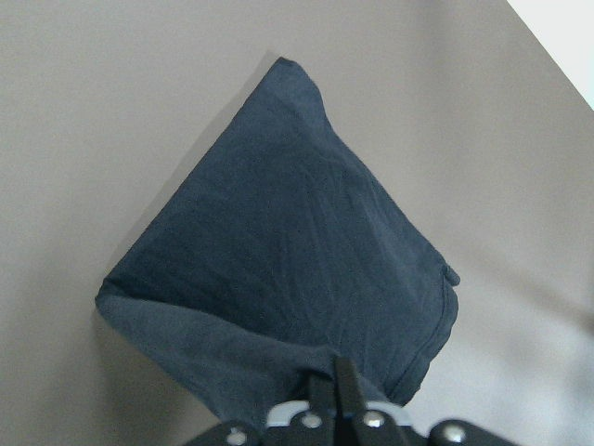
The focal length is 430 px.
Say whether the spot at column 427, row 90 sits closer to the lens than the spot at column 546, row 102 does.
Answer: yes
Estimate how far from the lens the spot at column 81, row 27 is.
Answer: The spot at column 81, row 27 sits about 31.2 cm away.
Determine whether the spot at column 87, row 295 is positioned farther from the camera than the spot at column 419, row 94.
Answer: no
How much farther than the spot at column 421, row 361 is the spot at column 457, row 322 from the camera?
Answer: Roughly 7.9 cm farther from the camera.
